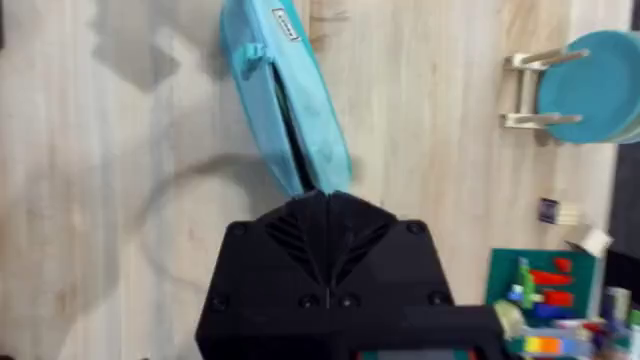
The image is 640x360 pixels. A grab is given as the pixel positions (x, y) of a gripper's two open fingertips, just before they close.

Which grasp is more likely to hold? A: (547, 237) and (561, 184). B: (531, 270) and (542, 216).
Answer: A

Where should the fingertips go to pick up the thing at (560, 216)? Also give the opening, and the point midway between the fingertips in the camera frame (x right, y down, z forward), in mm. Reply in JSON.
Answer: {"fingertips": [[548, 230], [559, 192]], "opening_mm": 49, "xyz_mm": [287, 46, 458]}

